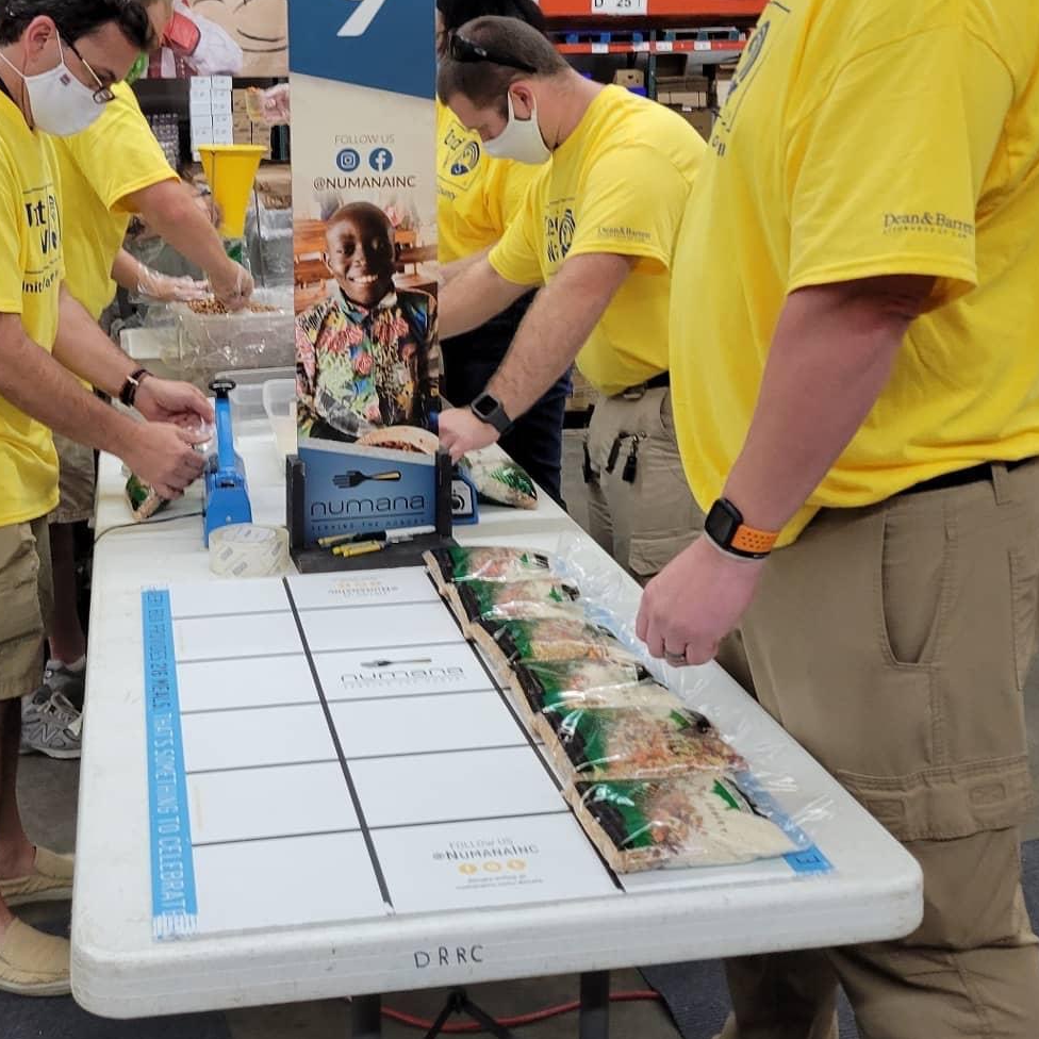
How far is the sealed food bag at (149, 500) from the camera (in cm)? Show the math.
Edges: (127, 478), (161, 510)
Real size ≈ 7.5 cm
Size in pixels = √((161 - 127)² + (510 - 478)²) = 47 px
Focal length ≈ 1360 px
Distance = focal length × real size / size in pixels = 1360 × 7.5 / 47 = 217.0 cm
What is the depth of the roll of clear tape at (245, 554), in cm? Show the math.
Edges: (208, 552), (289, 549)
Real size ≈ 11.4 cm
Size in pixels = √((289 - 208)² + (552 - 549)²) = 81 px
Distance = focal length × real size / size in pixels = 1360 × 11.4 / 81 = 191.4 cm
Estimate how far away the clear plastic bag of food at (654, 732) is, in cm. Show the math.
Edges: (548, 745), (715, 727)
Real size ≈ 16.1 cm
Size in pixels = √((715 - 548)² + (745 - 727)²) = 168 px
Distance = focal length × real size / size in pixels = 1360 × 16.1 / 168 = 130.3 cm
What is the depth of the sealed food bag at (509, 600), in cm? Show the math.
Edges: (453, 605), (579, 596)
Real size ≈ 15.7 cm
Size in pixels = √((579 - 453)² + (605 - 596)²) = 126 px
Distance = focal length × real size / size in pixels = 1360 × 15.7 / 126 = 169.5 cm
